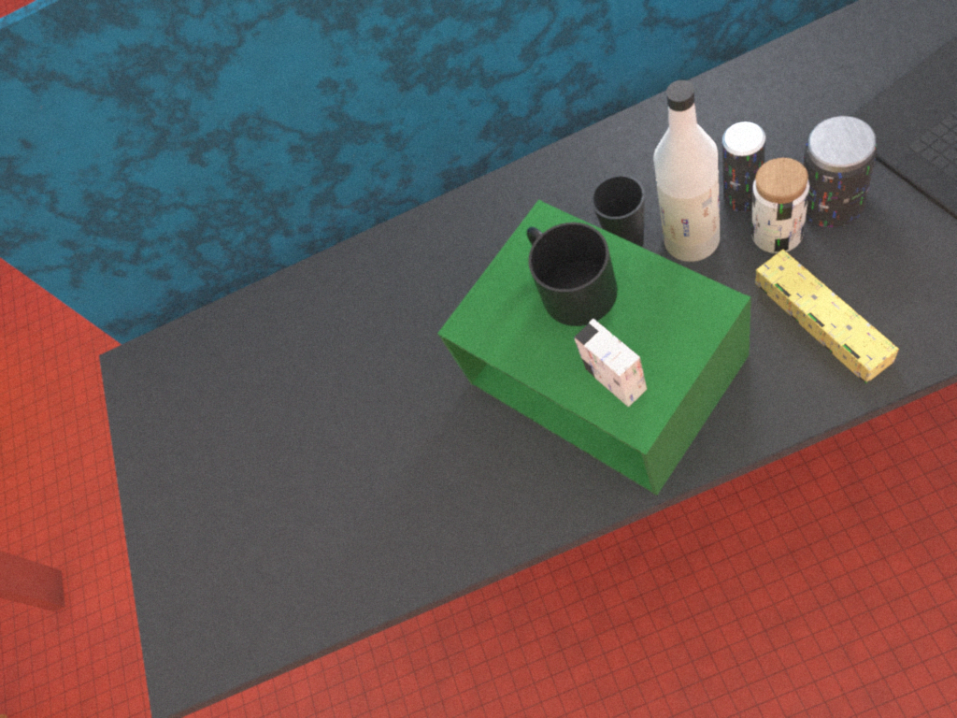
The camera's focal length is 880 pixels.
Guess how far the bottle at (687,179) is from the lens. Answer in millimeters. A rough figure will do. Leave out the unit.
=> 1054
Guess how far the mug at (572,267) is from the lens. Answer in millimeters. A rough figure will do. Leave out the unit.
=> 1076
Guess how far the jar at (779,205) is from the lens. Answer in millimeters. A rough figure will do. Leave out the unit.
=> 1090
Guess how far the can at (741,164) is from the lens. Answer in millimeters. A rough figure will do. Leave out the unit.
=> 1132
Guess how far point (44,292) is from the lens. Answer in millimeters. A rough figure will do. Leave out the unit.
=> 2814
